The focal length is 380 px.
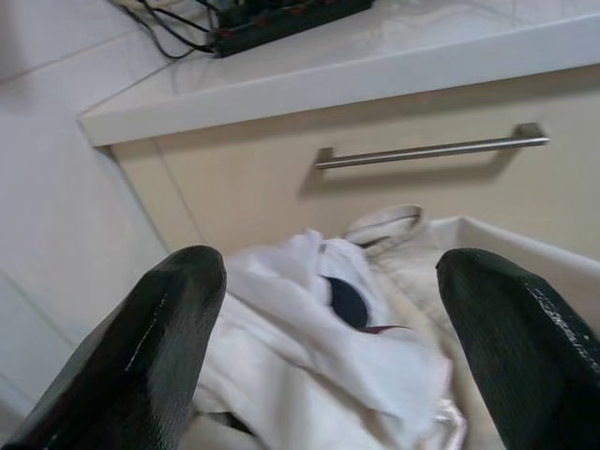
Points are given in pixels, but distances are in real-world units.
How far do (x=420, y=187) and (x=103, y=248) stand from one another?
34.7cm

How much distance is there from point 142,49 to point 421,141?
1.244 ft

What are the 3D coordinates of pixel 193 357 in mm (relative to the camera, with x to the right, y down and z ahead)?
(-23, 29, 82)

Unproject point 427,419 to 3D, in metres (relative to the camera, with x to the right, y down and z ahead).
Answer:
(0.081, 0.124, 0.242)

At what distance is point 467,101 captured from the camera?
0.330 meters

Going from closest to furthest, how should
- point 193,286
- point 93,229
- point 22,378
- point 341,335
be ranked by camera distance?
point 193,286, point 341,335, point 22,378, point 93,229

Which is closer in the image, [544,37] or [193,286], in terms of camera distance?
[193,286]

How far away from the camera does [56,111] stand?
0.371 metres

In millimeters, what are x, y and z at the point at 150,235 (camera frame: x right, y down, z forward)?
(-195, 13, 491)

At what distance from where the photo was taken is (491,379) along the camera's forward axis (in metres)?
0.077

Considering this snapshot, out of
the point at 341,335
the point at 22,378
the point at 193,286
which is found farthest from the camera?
the point at 22,378

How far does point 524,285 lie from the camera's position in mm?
73

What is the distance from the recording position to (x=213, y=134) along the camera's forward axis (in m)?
0.404

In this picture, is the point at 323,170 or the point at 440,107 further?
the point at 323,170

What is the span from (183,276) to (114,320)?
0.051 feet

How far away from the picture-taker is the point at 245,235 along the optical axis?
49.4 cm

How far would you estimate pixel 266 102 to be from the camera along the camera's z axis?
35.9 cm

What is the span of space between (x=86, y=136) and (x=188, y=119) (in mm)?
115

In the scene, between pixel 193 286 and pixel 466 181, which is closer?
pixel 193 286

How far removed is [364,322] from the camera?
11.44 inches

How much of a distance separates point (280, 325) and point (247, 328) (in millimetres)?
24

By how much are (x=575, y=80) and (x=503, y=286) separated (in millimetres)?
317

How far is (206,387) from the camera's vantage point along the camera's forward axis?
0.871 ft
